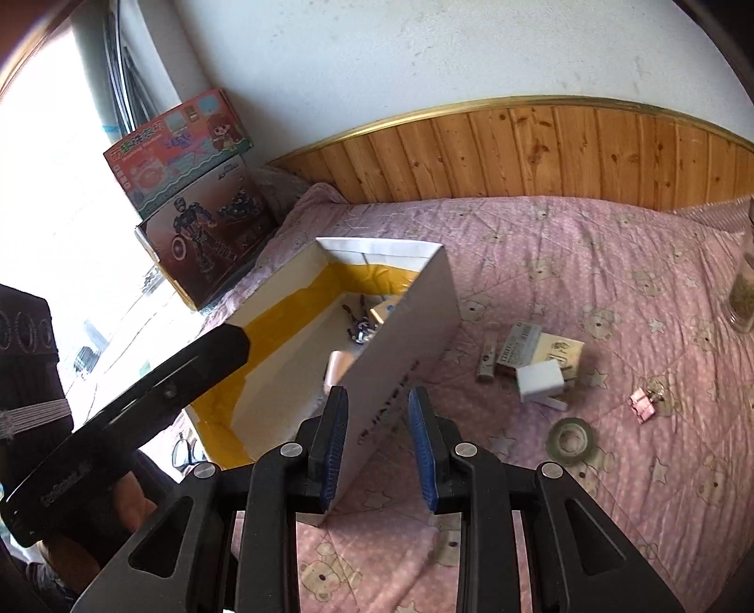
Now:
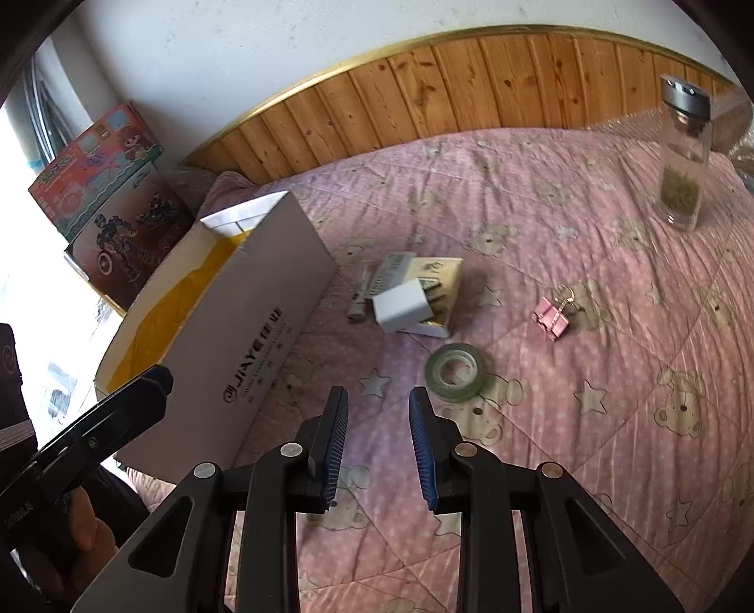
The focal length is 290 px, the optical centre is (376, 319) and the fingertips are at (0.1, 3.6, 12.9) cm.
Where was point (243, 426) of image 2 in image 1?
[361, 465]
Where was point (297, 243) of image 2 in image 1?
[441, 297]
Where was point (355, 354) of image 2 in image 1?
[482, 413]
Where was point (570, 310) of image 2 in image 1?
[654, 399]
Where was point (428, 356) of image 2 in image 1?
[549, 425]
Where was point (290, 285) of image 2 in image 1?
[429, 337]
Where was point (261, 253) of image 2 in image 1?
[417, 306]
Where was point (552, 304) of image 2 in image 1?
[645, 394]
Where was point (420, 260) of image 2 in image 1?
[548, 336]
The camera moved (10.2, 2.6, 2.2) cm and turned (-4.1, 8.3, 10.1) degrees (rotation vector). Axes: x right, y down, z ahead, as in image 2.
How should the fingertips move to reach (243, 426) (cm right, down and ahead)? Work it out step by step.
Match in image 1: (361, 465)
Lens distortion: too large to triangulate
Depth ~ 25.1 cm
Right of the camera ~ -13.1 cm
Down from the camera ~ 10.6 cm
From the fingertips = (right, down, depth) - fingertips = (-13.1, 10.6, 25.1) - (0.1, 3.6, 12.9) = (-13.2, 7.0, 12.2) cm
Would closing now pinch that exact spot? no
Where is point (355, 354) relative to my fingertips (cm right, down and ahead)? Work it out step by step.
Match in image 1: (482, 413)
Lens distortion: too large to triangulate
Depth ~ 26.8 cm
Right of the camera = (x - centre x) * depth / focal length = (355 - 376) * 26.8 / 290 = -1.9 cm
Down from the camera = (y - centre y) * depth / focal length = (354 - 319) * 26.8 / 290 = 3.2 cm
From the fingertips = (right, down, depth) - fingertips = (-1.9, 3.2, 26.8) - (0.1, 3.6, 12.9) = (-2.0, -0.4, 13.9) cm
Would closing now pinch that exact spot? no
